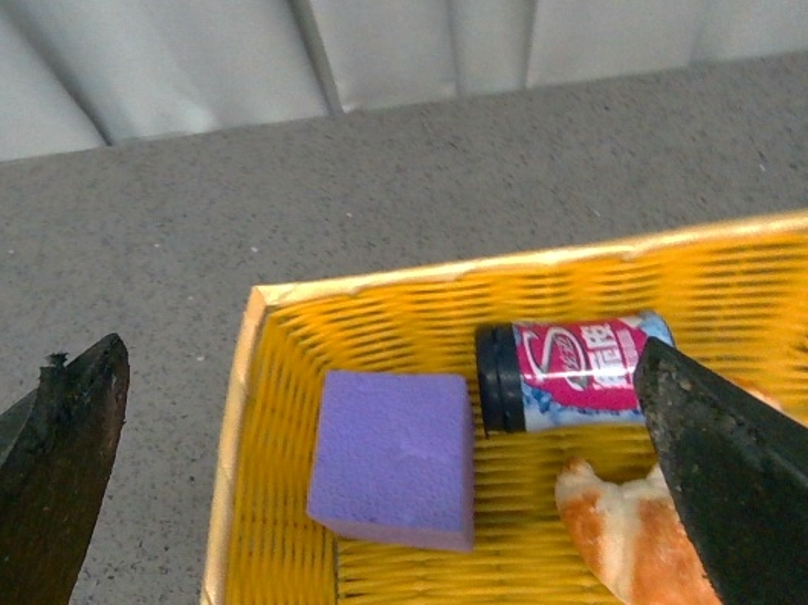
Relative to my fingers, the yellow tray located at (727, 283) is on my right.
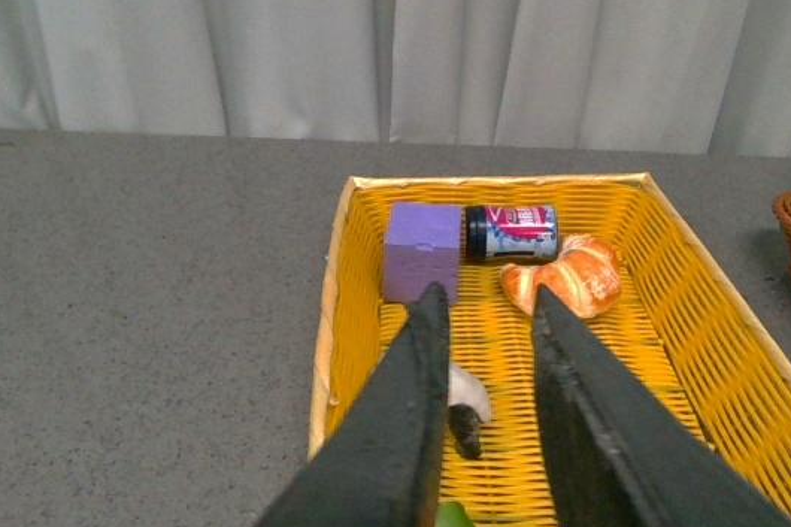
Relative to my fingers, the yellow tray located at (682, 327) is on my right.
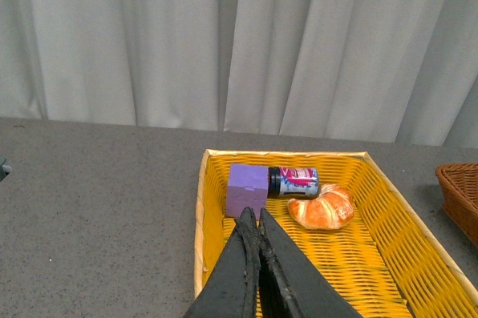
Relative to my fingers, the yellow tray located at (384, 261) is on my right.
